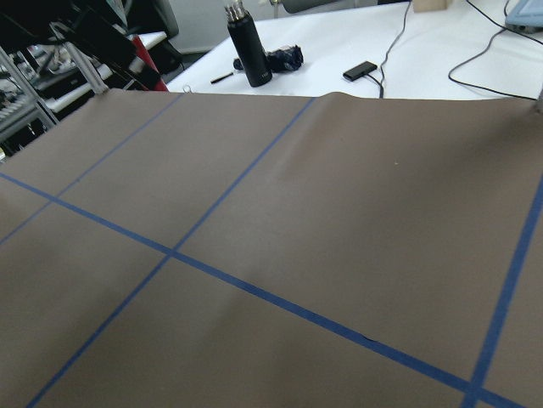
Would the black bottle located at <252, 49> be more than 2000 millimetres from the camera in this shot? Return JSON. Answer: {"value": false}
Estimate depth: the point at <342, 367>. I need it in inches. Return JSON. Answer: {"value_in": 14.3}
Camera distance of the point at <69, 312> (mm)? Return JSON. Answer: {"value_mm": 506}
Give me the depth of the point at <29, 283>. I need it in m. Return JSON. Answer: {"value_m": 0.562}
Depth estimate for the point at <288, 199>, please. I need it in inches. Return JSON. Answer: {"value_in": 20.0}
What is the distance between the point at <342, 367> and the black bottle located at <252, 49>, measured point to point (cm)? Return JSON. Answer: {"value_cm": 70.6}
